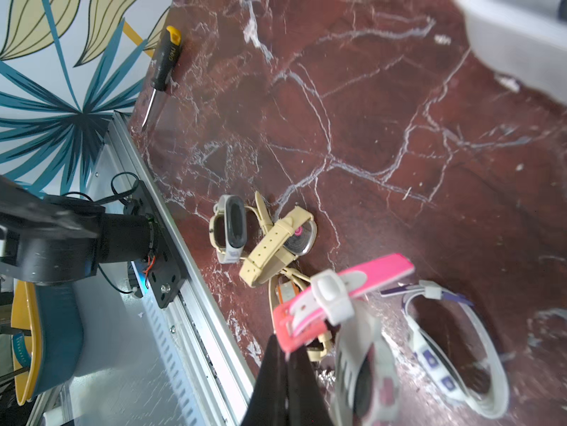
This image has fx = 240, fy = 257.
The camera is separated from the spot at (505, 250) by 13.8 cm.
Between the spot at (468, 67) and the spot at (190, 210), the object deeper in the scene is the spot at (190, 210).
The distance between the lens and the spot at (396, 25) is 17.9 cm.
In this photo, of the spot at (114, 338) and the spot at (269, 392), the one closer to the camera is the spot at (269, 392).
Measured from the camera, the spot at (191, 140) is 33.1 cm away.
